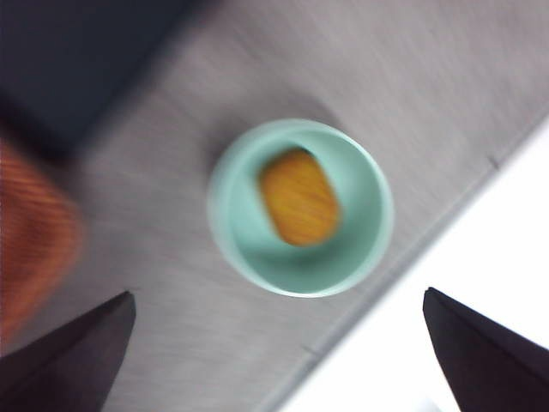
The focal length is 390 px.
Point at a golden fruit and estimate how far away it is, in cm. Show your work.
Position in the image: (299, 197)
Edge pixels: (279, 156), (319, 243)
Span in the image = √((319 − 279)² + (243 − 156)²) = 96 px
Actual span ≈ 7.3 cm
Depth = focal length × actual span / span in the image = 390 × 7.3 / 96 = 29.7 cm
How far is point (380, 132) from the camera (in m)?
0.320
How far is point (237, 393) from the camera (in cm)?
34.0
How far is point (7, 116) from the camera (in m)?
0.312
